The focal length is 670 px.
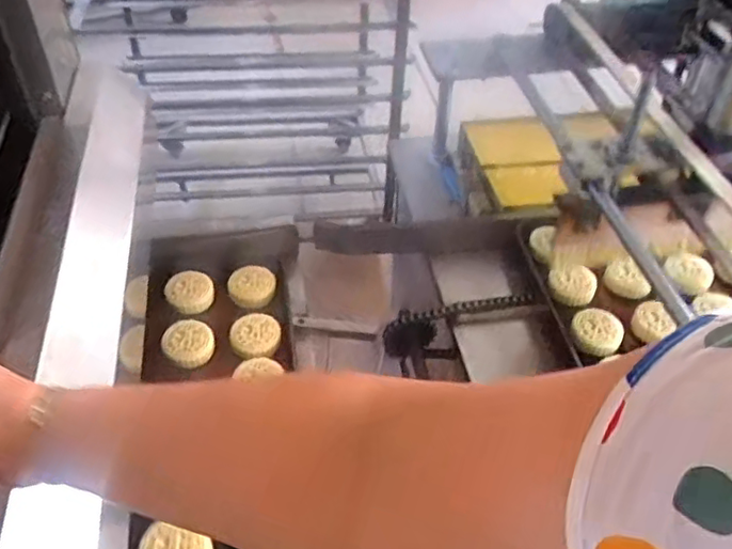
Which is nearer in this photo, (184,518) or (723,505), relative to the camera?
(723,505)

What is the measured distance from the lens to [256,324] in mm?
969

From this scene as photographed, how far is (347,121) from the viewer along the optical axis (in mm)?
2347

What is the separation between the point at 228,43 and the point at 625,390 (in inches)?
82.50

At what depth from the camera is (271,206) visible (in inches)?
80.49

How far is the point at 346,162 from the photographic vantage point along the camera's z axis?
2.11 meters

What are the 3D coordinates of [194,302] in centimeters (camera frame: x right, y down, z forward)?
(-25.8, 4.3, 100.2)

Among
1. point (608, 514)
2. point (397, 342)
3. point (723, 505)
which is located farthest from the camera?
point (397, 342)

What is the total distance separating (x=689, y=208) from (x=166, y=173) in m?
1.65

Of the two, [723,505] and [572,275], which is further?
[572,275]

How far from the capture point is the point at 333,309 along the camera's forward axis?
6.964ft

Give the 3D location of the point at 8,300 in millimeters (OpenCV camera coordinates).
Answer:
(-346, 25, 643)

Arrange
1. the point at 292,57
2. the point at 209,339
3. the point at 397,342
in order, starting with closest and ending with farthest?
the point at 209,339 → the point at 397,342 → the point at 292,57

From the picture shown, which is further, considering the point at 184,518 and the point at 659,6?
the point at 659,6

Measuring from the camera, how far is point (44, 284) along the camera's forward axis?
0.64 meters

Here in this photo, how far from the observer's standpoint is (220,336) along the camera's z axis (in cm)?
98.3

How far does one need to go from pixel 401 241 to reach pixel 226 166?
4.052 ft

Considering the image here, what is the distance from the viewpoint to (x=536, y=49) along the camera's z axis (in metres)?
1.19

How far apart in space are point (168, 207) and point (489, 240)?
1.04 m

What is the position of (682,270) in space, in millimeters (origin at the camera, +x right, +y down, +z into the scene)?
(499, -6, 1050)

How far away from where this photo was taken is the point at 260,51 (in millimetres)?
2155

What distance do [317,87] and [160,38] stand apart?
52.4cm

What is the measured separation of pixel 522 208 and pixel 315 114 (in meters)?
1.36
